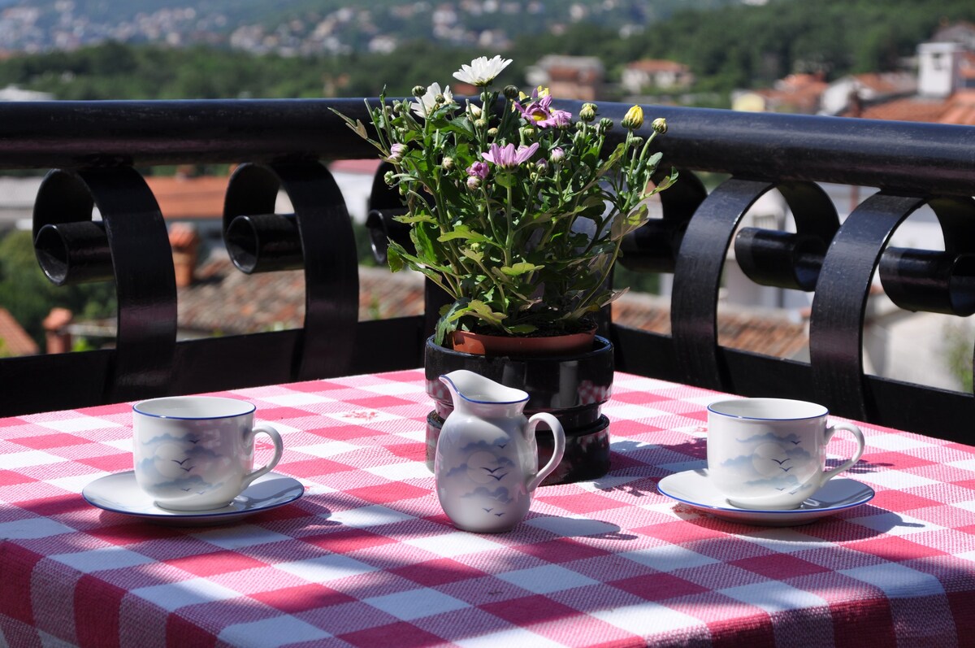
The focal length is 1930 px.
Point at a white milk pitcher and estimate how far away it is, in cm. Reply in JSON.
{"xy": [491, 454], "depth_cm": 128.3}
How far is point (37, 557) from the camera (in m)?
1.224
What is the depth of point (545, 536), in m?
1.283
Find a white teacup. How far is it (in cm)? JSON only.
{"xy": [770, 451], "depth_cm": 130.9}
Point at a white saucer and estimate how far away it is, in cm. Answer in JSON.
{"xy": [723, 510], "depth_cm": 129.5}
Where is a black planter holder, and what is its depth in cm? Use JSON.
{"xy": [546, 394], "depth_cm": 140.0}
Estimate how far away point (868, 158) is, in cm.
181.2
